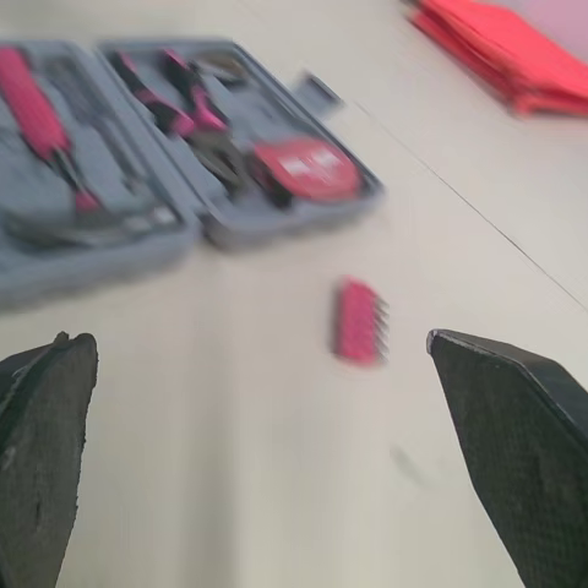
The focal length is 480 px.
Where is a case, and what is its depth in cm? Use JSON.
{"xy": [25, 158], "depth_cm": 25.2}
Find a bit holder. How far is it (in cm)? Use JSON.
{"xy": [358, 321], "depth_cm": 22.9}
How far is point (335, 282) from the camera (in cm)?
25.3
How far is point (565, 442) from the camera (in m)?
0.06
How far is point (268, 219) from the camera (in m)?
0.25
